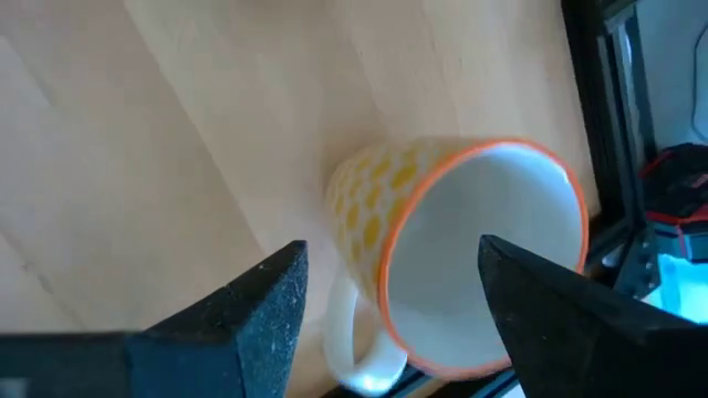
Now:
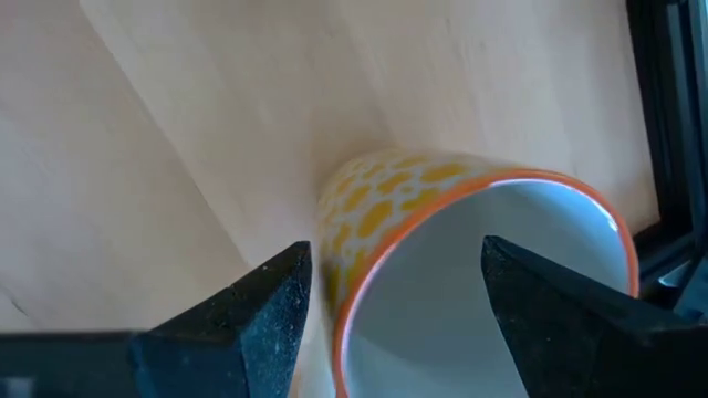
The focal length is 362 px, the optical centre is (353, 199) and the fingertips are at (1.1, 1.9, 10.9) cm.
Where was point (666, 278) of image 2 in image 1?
[608, 257]
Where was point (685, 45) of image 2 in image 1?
[611, 67]
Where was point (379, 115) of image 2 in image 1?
[376, 116]
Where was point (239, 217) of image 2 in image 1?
[258, 208]
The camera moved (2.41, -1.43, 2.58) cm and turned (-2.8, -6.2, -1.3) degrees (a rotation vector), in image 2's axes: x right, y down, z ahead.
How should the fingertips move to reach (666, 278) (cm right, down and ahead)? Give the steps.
In image 1: (608, 257)
Lens distortion: small
Without the rotation = (608, 257) rotated by (2.8, 6.2, 1.3) degrees = (668, 250)
Disparity in y = 250 - 278 = -28 px
Pixels from centre = 250 - 199 = 51 px
Depth = (focal length * move down - pixels from centre * move ahead) / disparity = (362 * (-1.43) - 51 * 2.58) / (-28) = (-517.66 - 131.58) / (-28) = -649.24 / (-28) = 23.2 cm
Right of the camera: about 20.4 cm
Down from the camera: about 5.1 cm
From the fingertips = (right, down, depth) - fingertips = (20.4, 5.1, 23.2) - (1.1, 1.9, 10.9) = (19.3, 3.2, 12.3) cm
Would the fingertips close on that exact spot? no
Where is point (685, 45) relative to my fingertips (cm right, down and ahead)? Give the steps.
In image 1: (611, 67)
Lens distortion: small
Without the rotation = (611, 67) rotated by (2.8, 6.2, 1.3) degrees = (685, 40)
Disparity in y = 40 - 45 = -5 px, too small to triangulate
Depth by eye: about 18.6 cm
Right of the camera: about 17.2 cm
Down from the camera: about -8.0 cm
From the fingertips = (right, down, depth) - fingertips = (17.2, -8.0, 18.6) - (1.1, 1.9, 10.9) = (16.1, -9.9, 7.7) cm
Would the fingertips close on that exact spot? no
